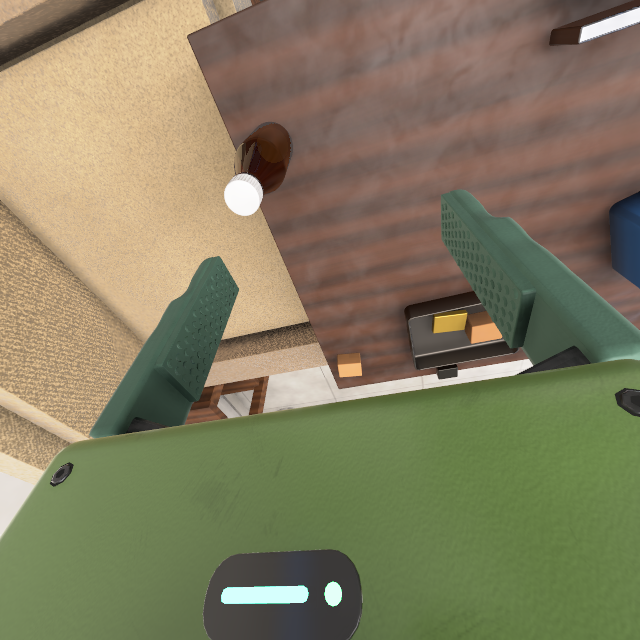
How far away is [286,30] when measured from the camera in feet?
0.906

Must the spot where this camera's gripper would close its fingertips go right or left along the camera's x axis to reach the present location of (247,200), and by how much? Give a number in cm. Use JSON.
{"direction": "left", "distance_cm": 5.7}

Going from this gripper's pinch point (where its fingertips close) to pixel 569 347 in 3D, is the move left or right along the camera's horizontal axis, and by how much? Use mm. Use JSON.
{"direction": "right", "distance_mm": 51}

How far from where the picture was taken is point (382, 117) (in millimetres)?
320

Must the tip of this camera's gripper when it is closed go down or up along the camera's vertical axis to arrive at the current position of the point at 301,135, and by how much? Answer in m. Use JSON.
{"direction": "up", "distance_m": 0.174}

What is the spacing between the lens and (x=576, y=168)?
1.155 feet

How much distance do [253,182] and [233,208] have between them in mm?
24

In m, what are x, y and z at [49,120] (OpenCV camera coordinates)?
(-0.480, -0.354, 0.520)

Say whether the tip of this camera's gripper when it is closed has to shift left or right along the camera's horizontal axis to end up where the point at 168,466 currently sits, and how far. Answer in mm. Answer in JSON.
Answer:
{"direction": "left", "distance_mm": 30}

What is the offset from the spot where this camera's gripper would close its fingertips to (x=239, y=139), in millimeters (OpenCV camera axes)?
(-96, -172, 194)

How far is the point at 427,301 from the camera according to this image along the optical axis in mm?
486

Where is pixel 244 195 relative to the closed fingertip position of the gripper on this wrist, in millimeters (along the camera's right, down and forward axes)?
(-58, -55, 70)

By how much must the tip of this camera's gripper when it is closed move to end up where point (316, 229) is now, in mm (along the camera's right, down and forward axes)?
(-9, -91, 266)

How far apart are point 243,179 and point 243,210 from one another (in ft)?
0.070

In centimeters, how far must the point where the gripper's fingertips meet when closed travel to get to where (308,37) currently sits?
27.1

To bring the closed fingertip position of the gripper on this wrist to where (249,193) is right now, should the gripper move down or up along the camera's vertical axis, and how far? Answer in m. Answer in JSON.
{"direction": "up", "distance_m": 0.056}

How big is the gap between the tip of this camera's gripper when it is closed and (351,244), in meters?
0.293

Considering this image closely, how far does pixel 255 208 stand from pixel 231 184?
0.022 m

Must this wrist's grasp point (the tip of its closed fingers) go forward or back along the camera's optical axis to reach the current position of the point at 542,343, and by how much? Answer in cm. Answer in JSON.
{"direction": "back", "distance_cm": 6.7}

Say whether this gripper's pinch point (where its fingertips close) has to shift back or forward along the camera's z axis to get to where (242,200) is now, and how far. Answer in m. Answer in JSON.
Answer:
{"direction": "forward", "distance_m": 0.072}
